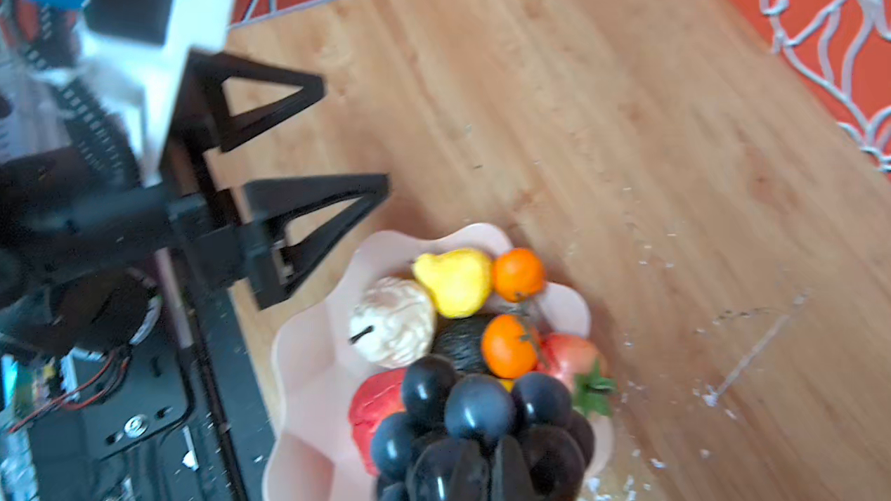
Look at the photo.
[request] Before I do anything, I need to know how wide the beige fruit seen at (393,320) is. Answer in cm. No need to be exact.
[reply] 6 cm
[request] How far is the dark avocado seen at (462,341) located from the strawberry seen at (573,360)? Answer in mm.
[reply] 87 mm
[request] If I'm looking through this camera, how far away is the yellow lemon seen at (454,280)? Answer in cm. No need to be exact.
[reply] 37 cm
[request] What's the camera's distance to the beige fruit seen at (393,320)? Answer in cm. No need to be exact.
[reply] 33 cm
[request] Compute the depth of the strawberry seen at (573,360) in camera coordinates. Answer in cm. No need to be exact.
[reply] 34 cm
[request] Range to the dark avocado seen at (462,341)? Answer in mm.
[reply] 371 mm
